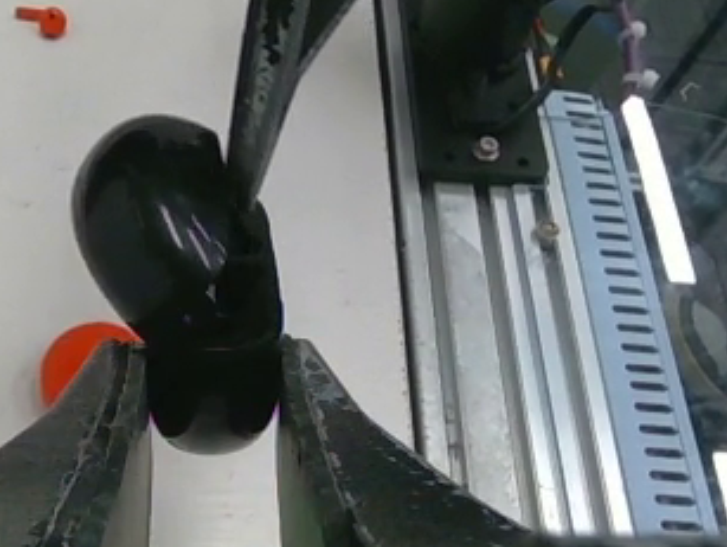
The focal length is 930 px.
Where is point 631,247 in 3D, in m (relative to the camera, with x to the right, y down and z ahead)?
(0.136, -0.014, 0.506)

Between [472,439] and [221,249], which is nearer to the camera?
[221,249]

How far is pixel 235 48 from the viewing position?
523 mm

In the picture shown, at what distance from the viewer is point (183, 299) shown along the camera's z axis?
0.128m

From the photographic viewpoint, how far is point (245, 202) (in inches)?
5.42

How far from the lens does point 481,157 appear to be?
509 mm

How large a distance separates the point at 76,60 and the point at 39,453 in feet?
1.455

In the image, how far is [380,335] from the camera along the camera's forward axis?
0.443 metres

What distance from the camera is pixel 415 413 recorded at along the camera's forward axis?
1.408ft

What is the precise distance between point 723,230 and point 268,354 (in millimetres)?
444

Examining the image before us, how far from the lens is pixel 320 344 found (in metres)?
0.432

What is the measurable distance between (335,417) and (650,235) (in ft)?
1.422

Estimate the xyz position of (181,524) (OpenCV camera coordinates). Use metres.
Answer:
(-0.074, 0.102, 0.374)

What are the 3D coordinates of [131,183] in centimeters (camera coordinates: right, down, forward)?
(-3.3, -1.3, 12.9)

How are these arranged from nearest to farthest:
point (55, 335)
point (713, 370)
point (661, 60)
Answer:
point (55, 335) → point (713, 370) → point (661, 60)

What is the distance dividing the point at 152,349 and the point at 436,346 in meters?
0.327

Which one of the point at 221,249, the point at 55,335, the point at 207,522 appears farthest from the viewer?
the point at 55,335

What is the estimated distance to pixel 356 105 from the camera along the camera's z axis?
519 millimetres

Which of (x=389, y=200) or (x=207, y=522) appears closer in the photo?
(x=207, y=522)

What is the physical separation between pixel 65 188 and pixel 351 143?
154 millimetres

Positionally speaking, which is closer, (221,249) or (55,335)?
(221,249)

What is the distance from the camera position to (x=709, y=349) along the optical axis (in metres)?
0.481
